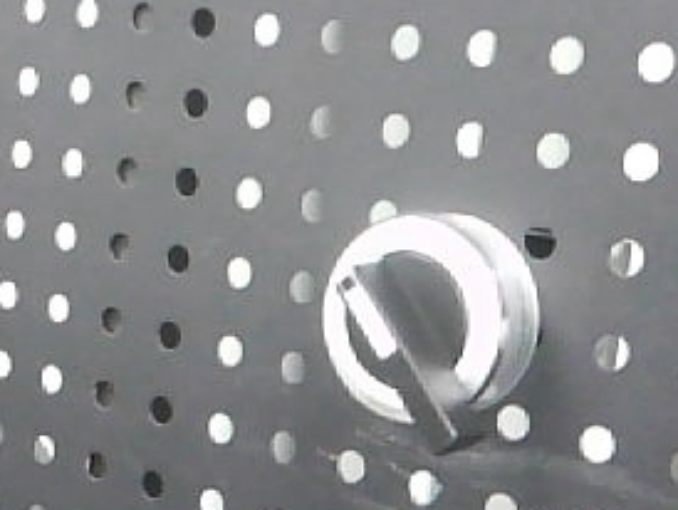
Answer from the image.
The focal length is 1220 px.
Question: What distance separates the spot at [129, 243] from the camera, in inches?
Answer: 10.6 in.

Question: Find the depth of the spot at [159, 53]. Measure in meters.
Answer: Roughly 0.263 m.

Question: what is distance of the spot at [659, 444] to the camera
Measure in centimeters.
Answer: Looks like 20.7 cm.

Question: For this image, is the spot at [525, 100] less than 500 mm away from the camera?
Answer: yes

